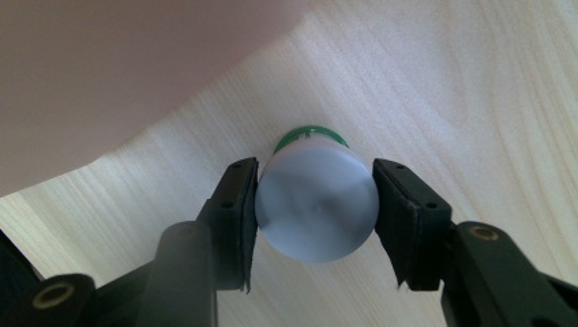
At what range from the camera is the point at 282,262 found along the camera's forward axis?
6.42 inches

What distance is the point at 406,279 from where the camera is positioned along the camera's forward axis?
0.076 metres

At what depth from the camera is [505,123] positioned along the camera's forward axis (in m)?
0.138

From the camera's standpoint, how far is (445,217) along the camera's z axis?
0.070 meters

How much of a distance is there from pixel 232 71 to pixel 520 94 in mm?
132

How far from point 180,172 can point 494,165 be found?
15.6 centimetres

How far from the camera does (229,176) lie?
91mm

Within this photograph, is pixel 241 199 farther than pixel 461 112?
No

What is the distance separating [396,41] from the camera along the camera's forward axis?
131mm

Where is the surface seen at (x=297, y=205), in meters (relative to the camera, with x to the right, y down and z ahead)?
(0.003, 0.012, 0.087)

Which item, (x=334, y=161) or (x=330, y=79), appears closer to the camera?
(x=334, y=161)

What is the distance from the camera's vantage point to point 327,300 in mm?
168

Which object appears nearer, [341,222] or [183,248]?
[183,248]

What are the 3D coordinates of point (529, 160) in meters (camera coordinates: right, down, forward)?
(0.116, -0.001, 0.141)

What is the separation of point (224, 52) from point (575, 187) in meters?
0.179

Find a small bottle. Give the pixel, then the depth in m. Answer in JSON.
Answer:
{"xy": [316, 200], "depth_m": 0.086}

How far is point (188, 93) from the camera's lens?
14.0 centimetres

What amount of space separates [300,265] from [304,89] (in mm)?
94
